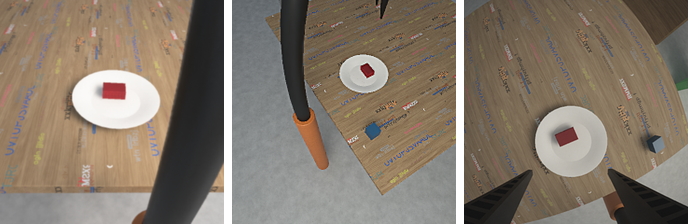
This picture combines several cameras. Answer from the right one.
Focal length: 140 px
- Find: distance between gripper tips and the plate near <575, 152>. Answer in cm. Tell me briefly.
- Something like 32.5 centimetres.
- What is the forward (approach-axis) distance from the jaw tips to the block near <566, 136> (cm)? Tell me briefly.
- It's 29.2 centimetres.
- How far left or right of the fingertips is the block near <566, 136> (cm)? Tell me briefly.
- Something like 0.8 centimetres left.
